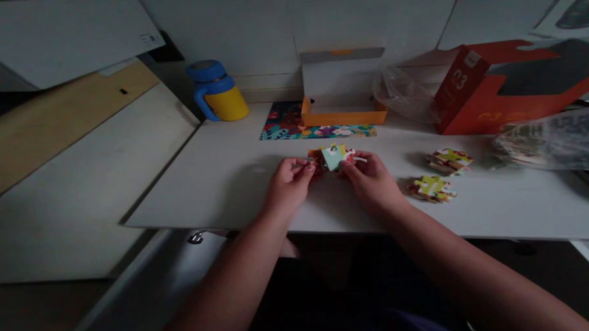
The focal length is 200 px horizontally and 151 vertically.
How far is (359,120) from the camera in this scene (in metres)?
0.516

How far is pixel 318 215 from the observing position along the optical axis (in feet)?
1.295

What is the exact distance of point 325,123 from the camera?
54.1 cm

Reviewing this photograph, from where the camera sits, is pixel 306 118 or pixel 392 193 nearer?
pixel 392 193

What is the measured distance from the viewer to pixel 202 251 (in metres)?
0.633

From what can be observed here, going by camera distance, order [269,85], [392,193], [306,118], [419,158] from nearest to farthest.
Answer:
[392,193], [419,158], [306,118], [269,85]

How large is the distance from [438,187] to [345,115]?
310 mm

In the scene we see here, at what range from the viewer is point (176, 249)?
55.1 cm

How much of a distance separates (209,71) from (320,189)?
18.06 inches

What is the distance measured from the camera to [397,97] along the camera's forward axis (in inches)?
15.37

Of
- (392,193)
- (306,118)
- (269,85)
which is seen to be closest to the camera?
(392,193)

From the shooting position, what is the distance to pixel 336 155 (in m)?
0.371

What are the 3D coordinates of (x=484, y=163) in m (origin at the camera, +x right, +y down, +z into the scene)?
(0.408, -0.003, 0.401)

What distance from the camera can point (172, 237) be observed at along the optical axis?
52.1 cm

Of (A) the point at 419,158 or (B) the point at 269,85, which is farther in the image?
(B) the point at 269,85

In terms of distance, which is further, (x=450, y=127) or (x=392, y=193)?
(x=450, y=127)

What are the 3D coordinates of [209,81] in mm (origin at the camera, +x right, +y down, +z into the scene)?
(-215, -282, 495)

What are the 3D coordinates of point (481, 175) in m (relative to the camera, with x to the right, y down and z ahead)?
(0.389, 0.028, 0.394)

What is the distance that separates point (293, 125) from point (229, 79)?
0.231m

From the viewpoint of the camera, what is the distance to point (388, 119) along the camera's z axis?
19.68 inches

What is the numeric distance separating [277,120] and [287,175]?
0.294m

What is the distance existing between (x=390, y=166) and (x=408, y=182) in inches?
2.14

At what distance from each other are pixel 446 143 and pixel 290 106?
17.89 inches
